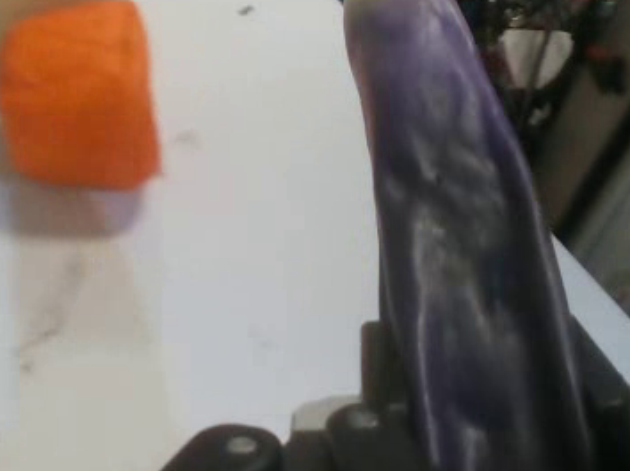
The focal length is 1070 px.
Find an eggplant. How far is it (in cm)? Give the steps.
Location: (476, 311)
Opposite edges: (382, 248), (540, 213)
Apparent size = sqrt((540 - 382)**2 + (248 - 213)**2) = 162 px
Actual size ~ 2.6 cm
Depth = focal length * actual size / apparent size = 1070 * 2.6 / 162 = 17.2 cm
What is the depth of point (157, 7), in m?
0.459
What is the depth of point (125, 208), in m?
0.380
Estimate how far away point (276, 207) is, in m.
0.397
